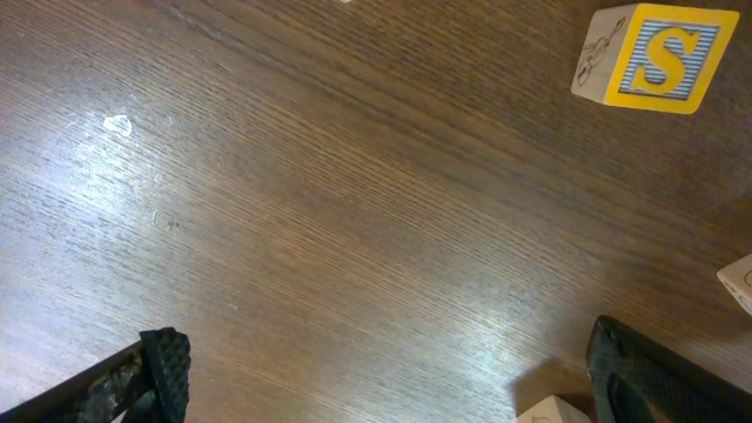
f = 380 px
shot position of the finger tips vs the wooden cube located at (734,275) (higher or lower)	Lower
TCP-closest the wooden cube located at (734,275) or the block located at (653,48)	The block
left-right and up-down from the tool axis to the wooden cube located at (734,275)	Right 164 mm, down 29 mm
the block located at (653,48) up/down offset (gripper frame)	Up 66 mm
